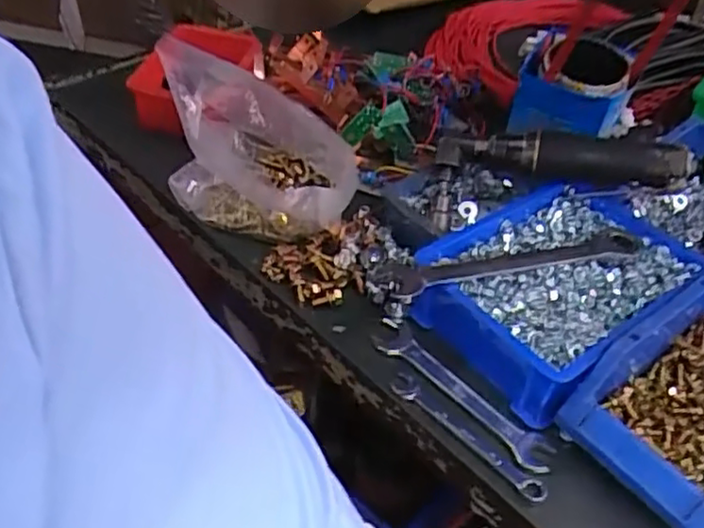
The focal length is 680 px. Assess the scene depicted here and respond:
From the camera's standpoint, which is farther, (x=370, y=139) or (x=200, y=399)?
(x=370, y=139)

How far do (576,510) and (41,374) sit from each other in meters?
0.380

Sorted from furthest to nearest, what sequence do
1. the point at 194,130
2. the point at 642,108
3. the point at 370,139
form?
the point at 642,108, the point at 370,139, the point at 194,130

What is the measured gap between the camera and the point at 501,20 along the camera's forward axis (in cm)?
90.6

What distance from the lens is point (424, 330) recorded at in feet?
1.748

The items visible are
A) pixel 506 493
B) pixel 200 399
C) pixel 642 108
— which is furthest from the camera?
pixel 642 108

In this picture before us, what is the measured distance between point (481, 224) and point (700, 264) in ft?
0.556

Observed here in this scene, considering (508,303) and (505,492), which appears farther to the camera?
(508,303)

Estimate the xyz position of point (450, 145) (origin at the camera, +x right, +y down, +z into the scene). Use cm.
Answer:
(8.6, -10.3, 59.3)

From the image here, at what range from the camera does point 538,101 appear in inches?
25.13

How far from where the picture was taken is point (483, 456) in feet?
1.508

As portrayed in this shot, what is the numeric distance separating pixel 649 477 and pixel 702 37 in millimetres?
636

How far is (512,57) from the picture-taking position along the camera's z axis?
92.0 cm

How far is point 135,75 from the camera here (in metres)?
0.620

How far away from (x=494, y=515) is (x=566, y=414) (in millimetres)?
82

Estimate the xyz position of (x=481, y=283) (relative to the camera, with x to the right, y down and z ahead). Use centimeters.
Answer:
(9.6, 1.4, 50.3)

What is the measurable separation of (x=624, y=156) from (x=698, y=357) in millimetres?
174

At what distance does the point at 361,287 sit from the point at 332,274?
0.027m

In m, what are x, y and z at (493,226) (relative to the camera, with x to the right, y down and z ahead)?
(0.114, -0.030, 0.549)

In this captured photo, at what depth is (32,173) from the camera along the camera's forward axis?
6.09 inches

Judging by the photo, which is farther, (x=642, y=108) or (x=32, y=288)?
(x=642, y=108)

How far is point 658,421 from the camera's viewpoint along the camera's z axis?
46.8cm

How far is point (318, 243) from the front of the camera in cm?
58.2
